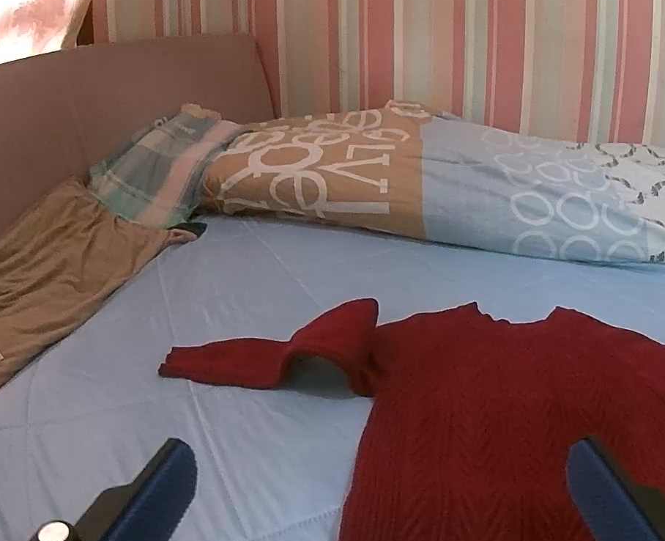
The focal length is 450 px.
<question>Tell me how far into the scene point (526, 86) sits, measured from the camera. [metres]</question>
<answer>about 1.57 m</answer>
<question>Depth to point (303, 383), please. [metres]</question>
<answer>about 0.57 m</answer>
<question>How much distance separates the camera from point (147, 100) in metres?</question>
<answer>about 1.28 m</answer>
